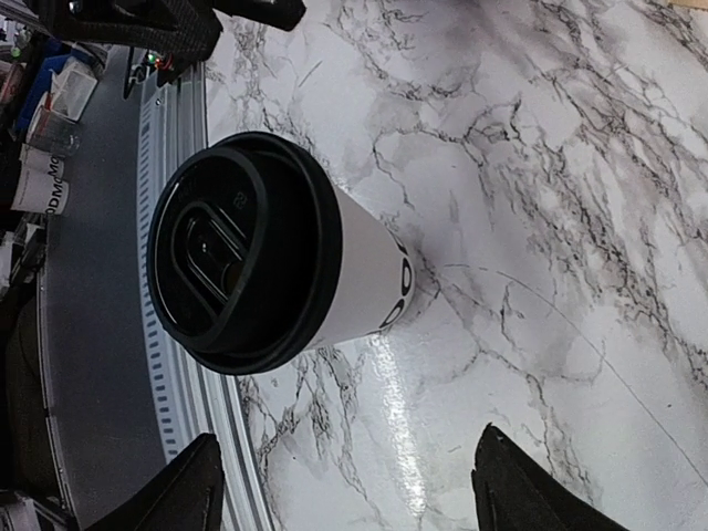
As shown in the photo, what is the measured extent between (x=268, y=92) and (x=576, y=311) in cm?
28.8

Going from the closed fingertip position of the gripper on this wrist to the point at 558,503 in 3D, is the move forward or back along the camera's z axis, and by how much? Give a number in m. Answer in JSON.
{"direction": "back", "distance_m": 0.038}

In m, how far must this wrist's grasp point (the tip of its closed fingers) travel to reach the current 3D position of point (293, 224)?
0.068

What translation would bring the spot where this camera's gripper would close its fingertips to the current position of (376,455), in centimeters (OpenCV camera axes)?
(1.8, 6.5, 11.8)

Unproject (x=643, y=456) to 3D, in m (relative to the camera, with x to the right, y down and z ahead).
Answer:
(0.154, 0.100, 0.137)

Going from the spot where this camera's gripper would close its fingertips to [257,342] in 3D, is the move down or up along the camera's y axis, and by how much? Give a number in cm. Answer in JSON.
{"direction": "up", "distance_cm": 2.6}

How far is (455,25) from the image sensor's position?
0.741ft

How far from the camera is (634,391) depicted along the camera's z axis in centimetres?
14.7

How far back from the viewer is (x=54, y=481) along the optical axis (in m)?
0.533

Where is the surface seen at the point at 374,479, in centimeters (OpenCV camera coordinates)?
(1.8, 13.4, 21.0)

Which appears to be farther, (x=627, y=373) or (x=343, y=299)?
(x=627, y=373)

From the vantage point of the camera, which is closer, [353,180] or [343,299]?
[343,299]

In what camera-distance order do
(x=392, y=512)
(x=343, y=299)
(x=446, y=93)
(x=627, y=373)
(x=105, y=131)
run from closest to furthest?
(x=343, y=299) → (x=627, y=373) → (x=392, y=512) → (x=446, y=93) → (x=105, y=131)

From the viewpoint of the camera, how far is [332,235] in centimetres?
11.5

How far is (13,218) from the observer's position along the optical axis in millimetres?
683

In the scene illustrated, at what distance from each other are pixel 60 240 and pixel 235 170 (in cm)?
62.1

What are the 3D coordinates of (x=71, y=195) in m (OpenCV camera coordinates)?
(-0.473, -0.117, 0.536)

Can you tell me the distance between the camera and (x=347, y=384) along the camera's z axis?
9.01 inches

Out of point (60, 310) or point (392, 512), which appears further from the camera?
point (60, 310)

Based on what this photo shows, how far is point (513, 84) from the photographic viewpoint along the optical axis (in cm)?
20.1

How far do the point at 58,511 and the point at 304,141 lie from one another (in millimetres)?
759

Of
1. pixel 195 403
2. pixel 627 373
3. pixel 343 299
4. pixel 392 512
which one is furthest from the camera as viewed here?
pixel 195 403

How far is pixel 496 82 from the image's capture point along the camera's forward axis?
0.680ft

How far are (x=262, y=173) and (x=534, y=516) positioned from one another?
11.3 centimetres

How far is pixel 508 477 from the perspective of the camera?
0.072m

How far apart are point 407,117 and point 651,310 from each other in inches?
7.31

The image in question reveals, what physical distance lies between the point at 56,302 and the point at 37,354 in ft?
0.725
